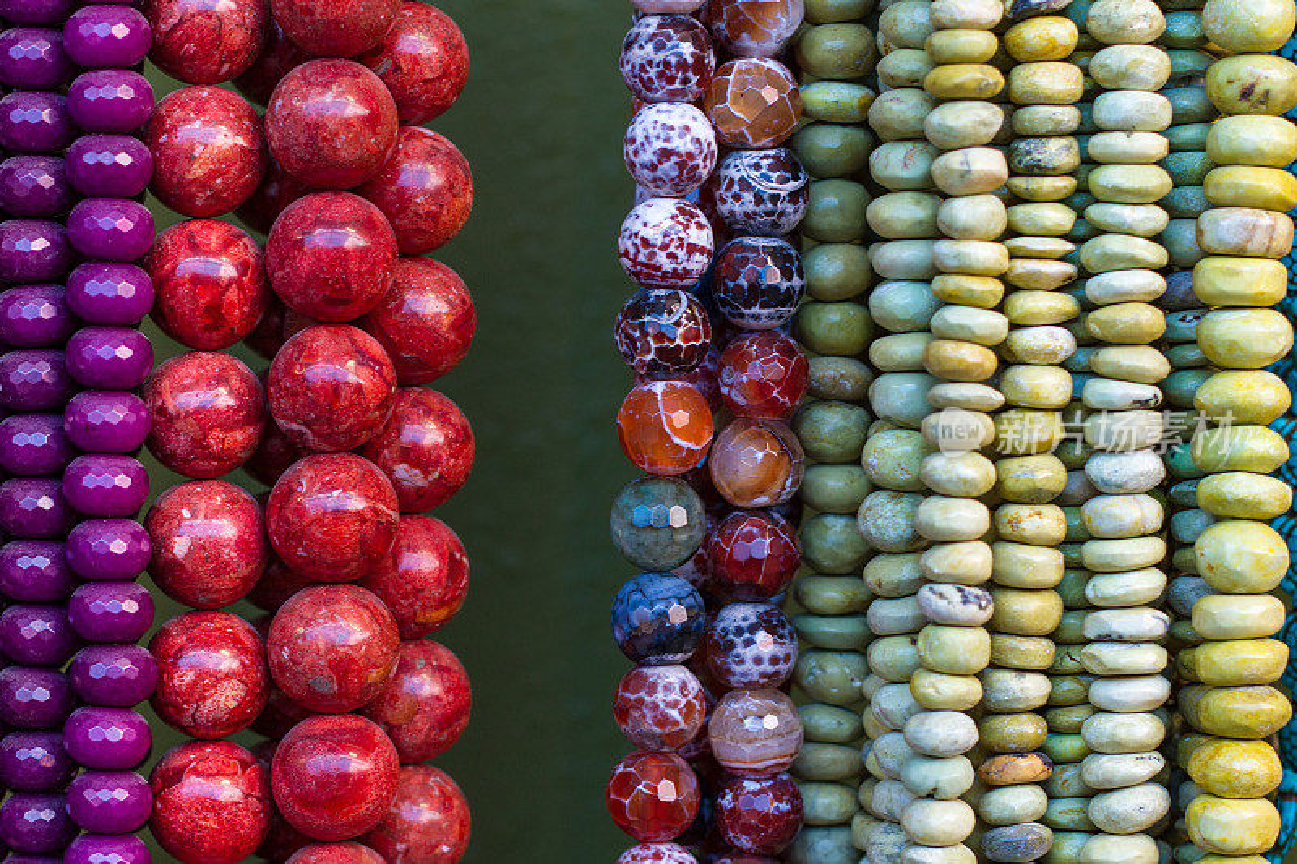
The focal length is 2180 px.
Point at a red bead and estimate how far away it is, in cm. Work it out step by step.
Location: (205, 151)
Edges: (198, 88), (211, 214)
Span in the image = sqrt((211 - 198)**2 + (214 - 88)**2) = 127 px
Actual span ~ 1.4 cm
Distance from the camera = focal length * actual span / span in the image = 2180 * 1.4 / 127 = 24.0 cm
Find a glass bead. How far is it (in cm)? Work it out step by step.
Location: (663, 333)
Edges: (613, 331), (710, 334)
Span in the image = sqrt((710 - 613)**2 + (334 - 331)**2) = 97 px
Actual span ~ 1.1 cm
Distance from the camera = focal length * actual span / span in the image = 2180 * 1.1 / 97 = 24.7 cm
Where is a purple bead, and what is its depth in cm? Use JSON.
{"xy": [109, 357], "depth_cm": 23.2}
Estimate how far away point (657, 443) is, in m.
0.254
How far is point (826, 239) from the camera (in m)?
0.263
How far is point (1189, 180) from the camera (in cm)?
24.8
